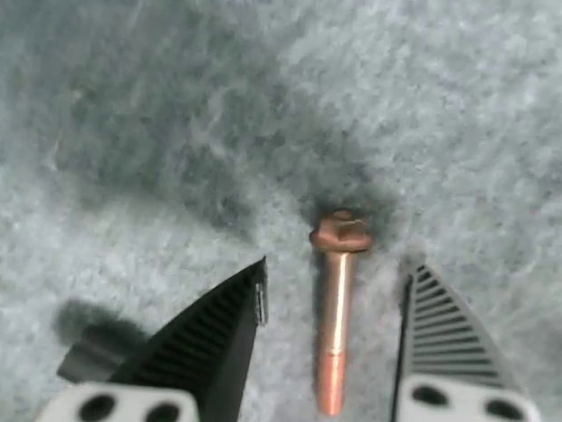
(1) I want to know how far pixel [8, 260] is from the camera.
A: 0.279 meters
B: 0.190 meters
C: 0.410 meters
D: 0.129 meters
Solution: D
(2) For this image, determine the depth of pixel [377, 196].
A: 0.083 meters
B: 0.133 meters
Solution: B
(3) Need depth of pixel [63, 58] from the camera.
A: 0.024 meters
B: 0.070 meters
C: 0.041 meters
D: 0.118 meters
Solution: D
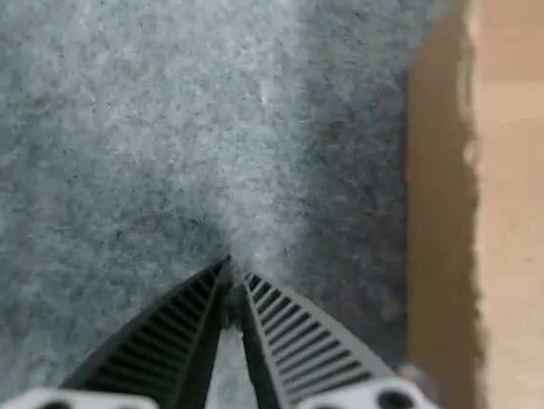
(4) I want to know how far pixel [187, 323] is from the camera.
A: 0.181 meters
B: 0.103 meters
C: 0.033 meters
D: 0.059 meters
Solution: B
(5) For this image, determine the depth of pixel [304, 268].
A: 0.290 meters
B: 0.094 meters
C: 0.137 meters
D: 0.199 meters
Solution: C
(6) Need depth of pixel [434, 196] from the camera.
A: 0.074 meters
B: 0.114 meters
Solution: B
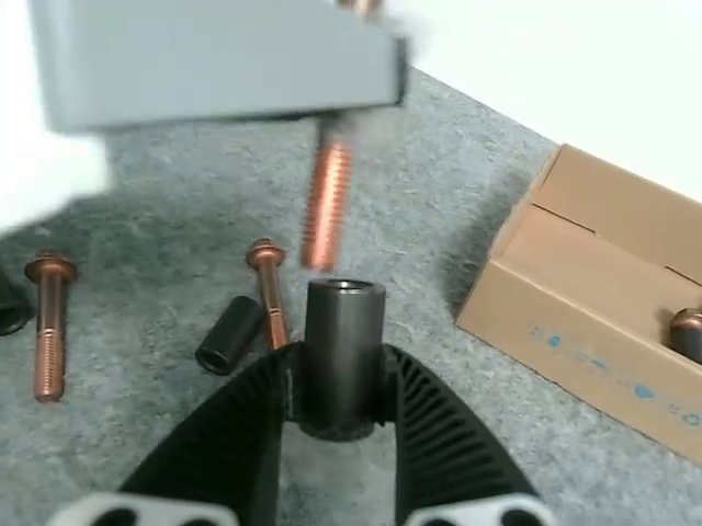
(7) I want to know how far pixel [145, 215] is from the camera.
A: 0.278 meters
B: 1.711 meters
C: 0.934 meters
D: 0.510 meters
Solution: A
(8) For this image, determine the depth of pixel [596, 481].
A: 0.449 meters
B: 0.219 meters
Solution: B
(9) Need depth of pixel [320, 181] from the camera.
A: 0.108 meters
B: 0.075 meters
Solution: A
